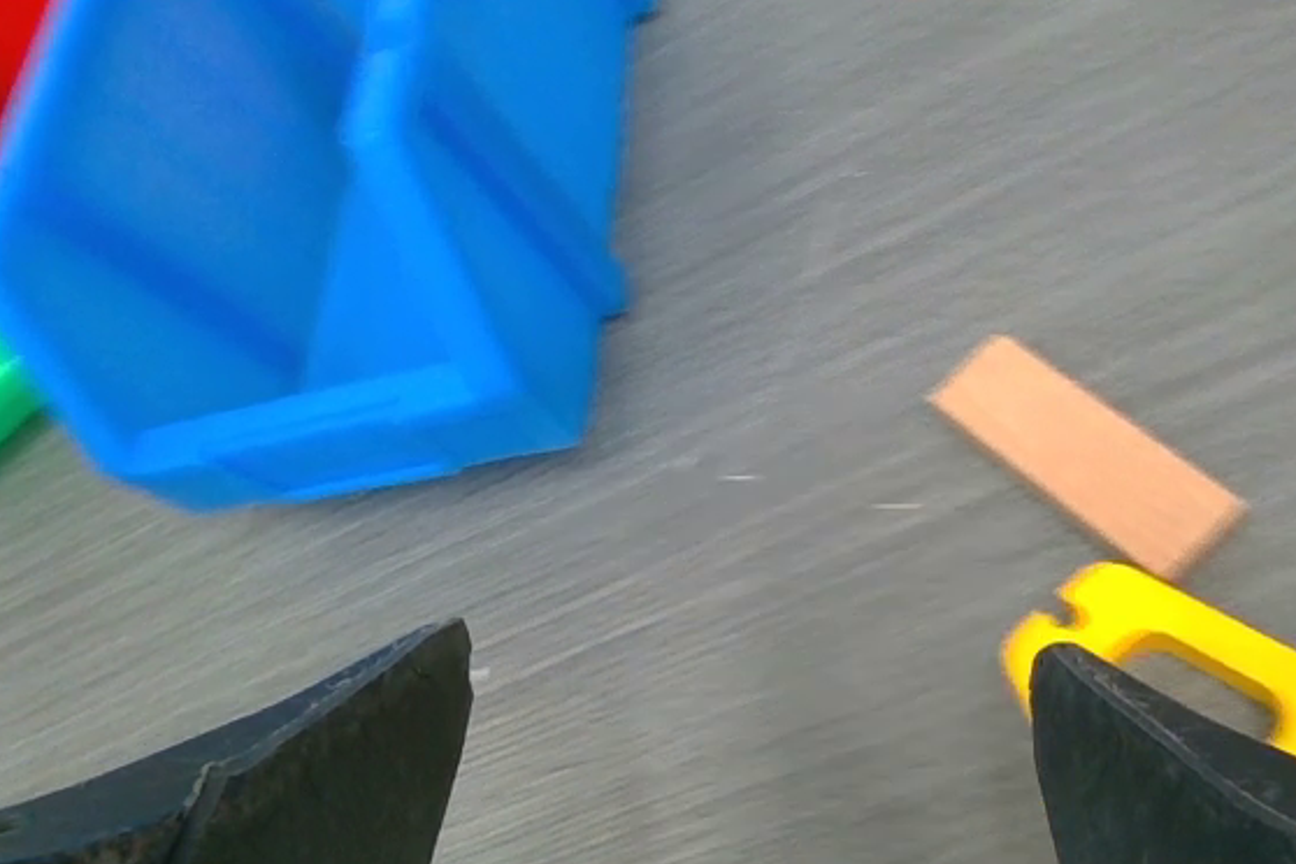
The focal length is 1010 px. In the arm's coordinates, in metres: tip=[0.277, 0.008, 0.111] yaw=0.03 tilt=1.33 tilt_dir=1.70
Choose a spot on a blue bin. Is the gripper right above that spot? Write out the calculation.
Blue bin: at (291, 272)
Where the gripper would land: (920, 784)
Offset right in the picture ~ -0.218 m
Offset up in the picture ~ 0.199 m
Picture right, in the arm's axes = (cos(yaw), sin(yaw)) = (cos(0.03), sin(0.03)) = (1.000, 0.030)
Picture up, in the arm's axes = (-sin(yaw), cos(yaw)) = (-0.030, 1.000)
Move = offset right * picture right + offset up * picture up = -0.218 * (1.000, 0.030) + 0.199 * (-0.030, 1.000) = (-0.224, 0.192) m
Target = tip + move = (0.277, 0.008) + (-0.224, 0.192) = (0.053, 0.200) m
Distance to move = sqrt((-0.224)**2 + 0.192**2) = 0.295 m
Lined up (within 0.02 m)? 0.295 >= 0.02, so no
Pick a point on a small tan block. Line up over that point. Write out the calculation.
Small tan block: at (1076, 449)
Where the gripper would land: (920, 784)
Offset right in the picture ~ 0.046 m
Offset up in the picture ~ 0.073 m
Picture right, in the arm's axes = (cos(yaw), sin(yaw)) = (cos(0.03), sin(0.03)) = (1.000, 0.030)
Picture up, in the arm's axes = (-sin(yaw), cos(yaw)) = (-0.030, 1.000)
Move = offset right * picture right + offset up * picture up = 0.046 * (1.000, 0.030) + 0.073 * (-0.030, 1.000) = (0.044, 0.074) m
Target = tip + move = (0.277, 0.008) + (0.044, 0.074) = (0.321, 0.082) m
Distance to move = sqrt(0.044**2 + 0.074**2) = 0.086 m
Lined up before moving (within 0.02 m)? 0.086 >= 0.02, so no
